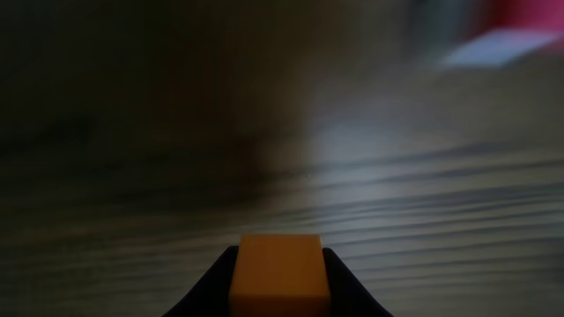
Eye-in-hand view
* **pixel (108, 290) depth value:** 13.7 centimetres
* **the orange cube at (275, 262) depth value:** 7.9 centimetres
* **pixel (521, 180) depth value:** 14.0 centimetres
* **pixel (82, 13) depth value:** 10.5 centimetres
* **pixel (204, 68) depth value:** 11.4 centimetres
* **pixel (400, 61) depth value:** 12.0 centimetres
